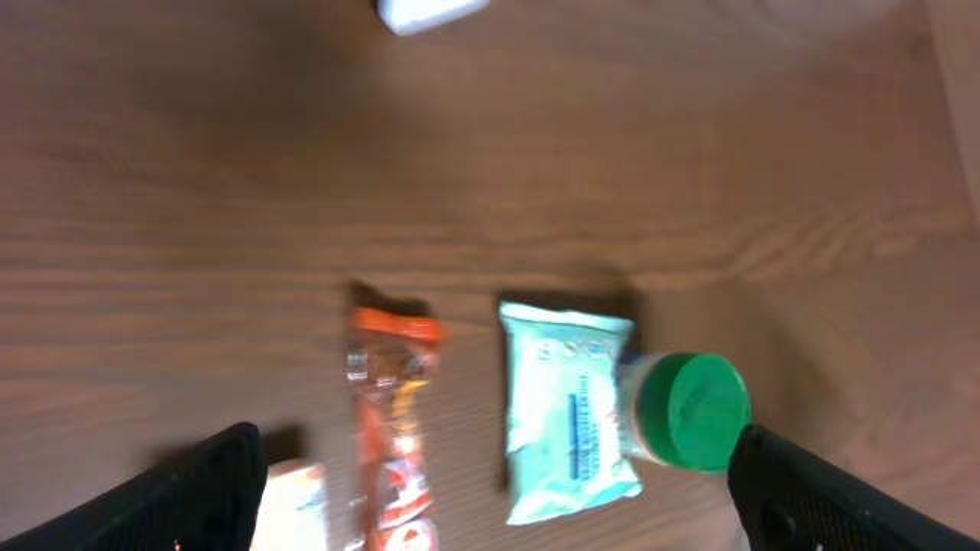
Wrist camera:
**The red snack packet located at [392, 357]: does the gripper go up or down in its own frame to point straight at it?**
Down.

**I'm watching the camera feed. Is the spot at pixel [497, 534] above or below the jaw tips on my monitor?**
Below.

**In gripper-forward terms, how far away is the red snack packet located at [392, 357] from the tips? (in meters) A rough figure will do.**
0.14 meters.

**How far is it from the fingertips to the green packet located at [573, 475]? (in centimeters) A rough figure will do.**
22 centimeters.

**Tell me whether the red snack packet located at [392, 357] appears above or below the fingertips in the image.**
Above.

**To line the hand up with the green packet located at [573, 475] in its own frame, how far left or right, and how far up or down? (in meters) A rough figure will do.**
Right by 0.05 meters, then down by 0.16 meters.

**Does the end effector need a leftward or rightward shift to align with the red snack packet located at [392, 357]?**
Left.

